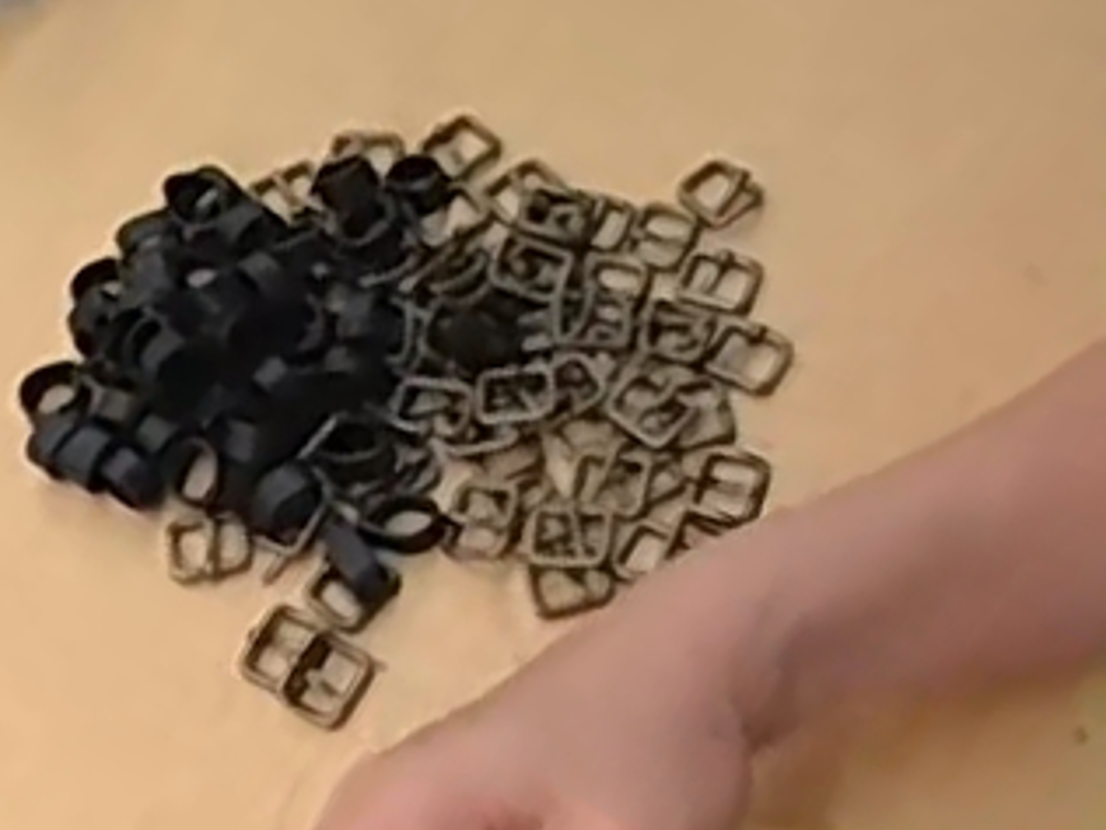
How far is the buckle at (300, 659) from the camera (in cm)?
49.4
